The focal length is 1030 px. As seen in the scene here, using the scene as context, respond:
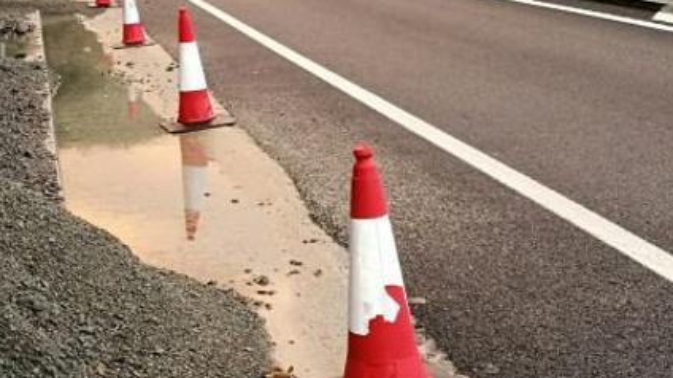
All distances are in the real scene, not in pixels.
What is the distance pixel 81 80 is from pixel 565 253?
615 centimetres

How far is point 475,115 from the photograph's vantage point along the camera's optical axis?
299 inches

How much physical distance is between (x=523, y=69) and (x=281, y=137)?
3077 mm

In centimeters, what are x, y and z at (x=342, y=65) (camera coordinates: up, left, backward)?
(118, -5, -993)

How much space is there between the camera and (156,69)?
10251mm

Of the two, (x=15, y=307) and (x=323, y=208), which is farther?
(x=323, y=208)

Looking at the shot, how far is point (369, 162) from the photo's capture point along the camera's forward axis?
11.0ft

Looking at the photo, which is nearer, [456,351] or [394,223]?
[456,351]

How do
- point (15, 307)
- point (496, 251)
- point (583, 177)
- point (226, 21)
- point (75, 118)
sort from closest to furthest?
point (15, 307)
point (496, 251)
point (583, 177)
point (75, 118)
point (226, 21)

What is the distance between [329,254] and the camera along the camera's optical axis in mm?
4859

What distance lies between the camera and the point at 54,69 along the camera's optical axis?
33.8ft

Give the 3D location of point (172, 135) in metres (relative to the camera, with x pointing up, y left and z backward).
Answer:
(0.38, 1.19, -7.37)

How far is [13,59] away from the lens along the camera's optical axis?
395 inches

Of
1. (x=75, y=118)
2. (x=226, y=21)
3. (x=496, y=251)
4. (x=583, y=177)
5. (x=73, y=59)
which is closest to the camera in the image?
(x=496, y=251)

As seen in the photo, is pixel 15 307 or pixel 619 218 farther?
pixel 619 218

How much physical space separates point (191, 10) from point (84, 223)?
10927 millimetres

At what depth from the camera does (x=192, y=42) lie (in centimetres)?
727

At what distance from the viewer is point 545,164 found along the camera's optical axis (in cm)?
623

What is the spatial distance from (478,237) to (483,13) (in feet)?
29.0

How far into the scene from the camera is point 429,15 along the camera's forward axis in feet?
44.3

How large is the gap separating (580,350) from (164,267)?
186 centimetres

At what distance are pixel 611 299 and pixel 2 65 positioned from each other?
6819 mm

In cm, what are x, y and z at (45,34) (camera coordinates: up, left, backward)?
(200, 376, -1296)
